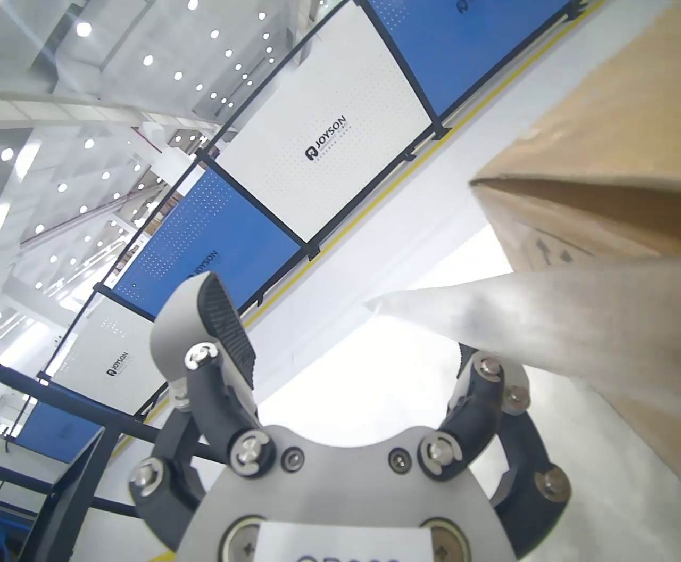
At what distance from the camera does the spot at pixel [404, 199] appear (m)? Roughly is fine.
1.83

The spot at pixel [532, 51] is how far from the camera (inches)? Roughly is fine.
74

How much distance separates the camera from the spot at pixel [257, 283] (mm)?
2383

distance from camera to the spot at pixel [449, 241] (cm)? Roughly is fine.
125

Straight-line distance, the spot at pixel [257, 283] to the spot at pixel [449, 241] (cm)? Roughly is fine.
178

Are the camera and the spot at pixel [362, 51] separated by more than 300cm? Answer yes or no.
no

